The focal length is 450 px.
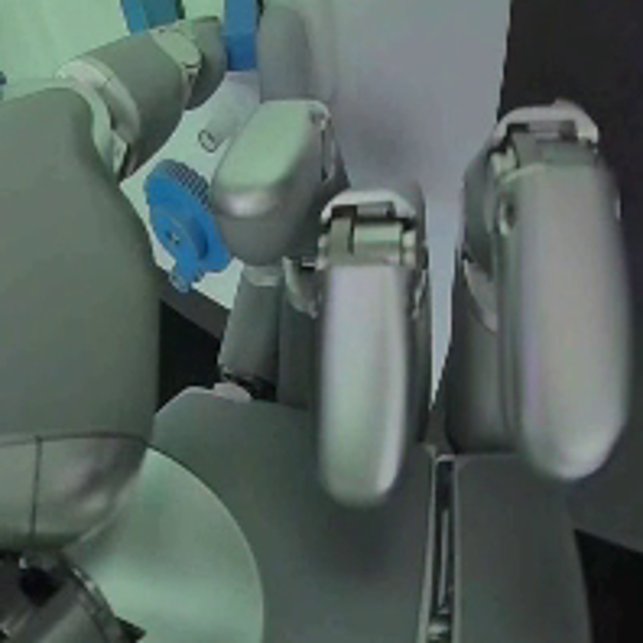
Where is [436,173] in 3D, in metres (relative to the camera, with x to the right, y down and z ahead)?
(0.039, -0.037, 0.144)

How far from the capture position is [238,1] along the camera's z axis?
0.11 meters

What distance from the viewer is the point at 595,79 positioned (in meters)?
0.10

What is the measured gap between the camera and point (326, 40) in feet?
0.40

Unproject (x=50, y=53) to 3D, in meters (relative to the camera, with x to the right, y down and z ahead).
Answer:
(-0.150, -0.115, 0.193)

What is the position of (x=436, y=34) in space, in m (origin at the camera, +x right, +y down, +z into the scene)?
(0.035, -0.060, 0.111)

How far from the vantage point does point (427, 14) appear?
0.11 meters

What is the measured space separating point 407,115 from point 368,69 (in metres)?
0.02

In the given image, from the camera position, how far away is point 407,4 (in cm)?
10.8

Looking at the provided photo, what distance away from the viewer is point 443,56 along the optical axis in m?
0.12

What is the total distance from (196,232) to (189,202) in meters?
0.02

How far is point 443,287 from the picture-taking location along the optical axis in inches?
7.09

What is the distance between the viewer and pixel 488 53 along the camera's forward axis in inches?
4.28

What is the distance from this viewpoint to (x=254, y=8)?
11.2 centimetres
